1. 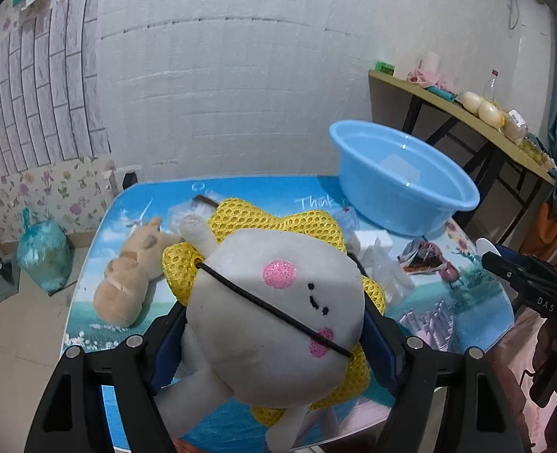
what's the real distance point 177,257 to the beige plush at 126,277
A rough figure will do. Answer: 11 cm
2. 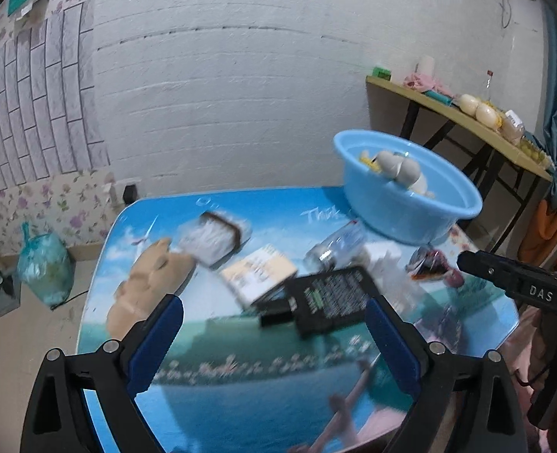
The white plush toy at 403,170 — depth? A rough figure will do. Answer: 21 cm
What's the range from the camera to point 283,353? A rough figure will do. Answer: 18 cm
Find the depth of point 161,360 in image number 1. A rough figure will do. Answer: 6 cm
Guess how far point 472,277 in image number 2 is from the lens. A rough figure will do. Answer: 26 cm
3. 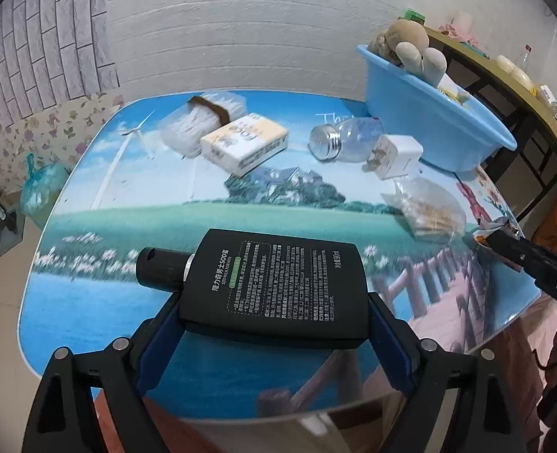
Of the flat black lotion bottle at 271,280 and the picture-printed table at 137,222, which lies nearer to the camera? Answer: the flat black lotion bottle
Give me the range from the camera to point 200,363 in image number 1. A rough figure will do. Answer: 8 cm
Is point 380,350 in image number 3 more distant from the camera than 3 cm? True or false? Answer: true
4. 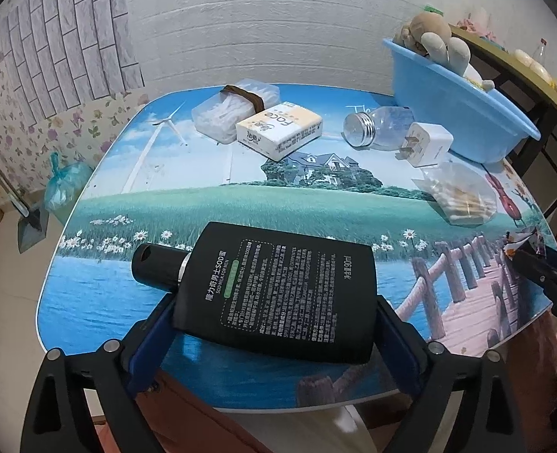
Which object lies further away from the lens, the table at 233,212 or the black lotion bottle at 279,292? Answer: the table
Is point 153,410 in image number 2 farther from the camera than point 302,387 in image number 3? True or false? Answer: true
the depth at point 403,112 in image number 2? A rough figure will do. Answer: 80 cm
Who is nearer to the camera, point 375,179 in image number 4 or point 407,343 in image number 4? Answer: point 407,343 in image number 4
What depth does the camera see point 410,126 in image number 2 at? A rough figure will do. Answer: 71 cm
